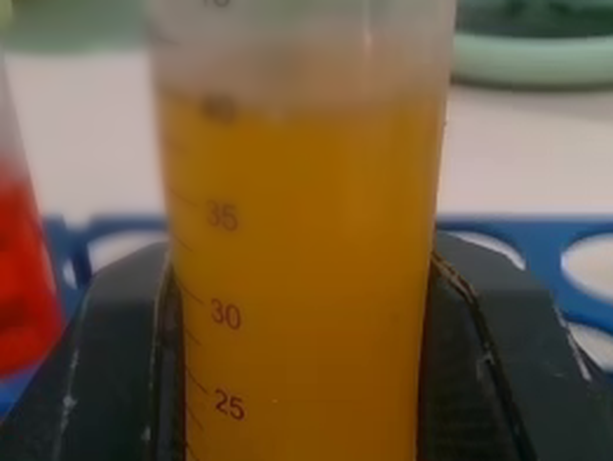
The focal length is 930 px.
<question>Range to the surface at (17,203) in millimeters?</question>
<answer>157</answer>
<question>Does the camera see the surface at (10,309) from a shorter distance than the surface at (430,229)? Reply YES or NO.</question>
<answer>NO.</answer>
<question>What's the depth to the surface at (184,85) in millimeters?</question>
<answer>75</answer>
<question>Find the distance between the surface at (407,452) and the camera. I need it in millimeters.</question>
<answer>90</answer>
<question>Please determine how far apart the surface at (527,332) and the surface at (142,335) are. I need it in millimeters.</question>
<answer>31</answer>
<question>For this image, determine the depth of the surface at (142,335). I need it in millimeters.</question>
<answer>74</answer>
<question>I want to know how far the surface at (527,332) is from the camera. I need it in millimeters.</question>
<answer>77</answer>
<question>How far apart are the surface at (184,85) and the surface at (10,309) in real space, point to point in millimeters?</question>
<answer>100</answer>
